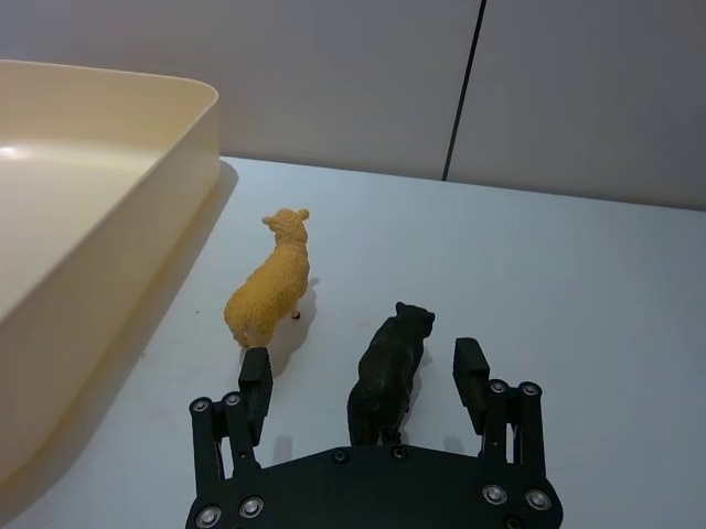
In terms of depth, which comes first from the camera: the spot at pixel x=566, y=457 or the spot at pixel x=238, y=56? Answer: The spot at pixel x=566, y=457
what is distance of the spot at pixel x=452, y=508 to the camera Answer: ~9.8 cm
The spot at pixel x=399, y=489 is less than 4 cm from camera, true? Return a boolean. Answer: False
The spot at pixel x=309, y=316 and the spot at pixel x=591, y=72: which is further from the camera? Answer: The spot at pixel x=591, y=72
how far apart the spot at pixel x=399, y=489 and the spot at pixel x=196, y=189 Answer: ~29.1 cm
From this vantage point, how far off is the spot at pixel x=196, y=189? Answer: ~33.5 cm
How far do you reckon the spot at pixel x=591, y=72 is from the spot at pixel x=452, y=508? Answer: ~43.3 cm
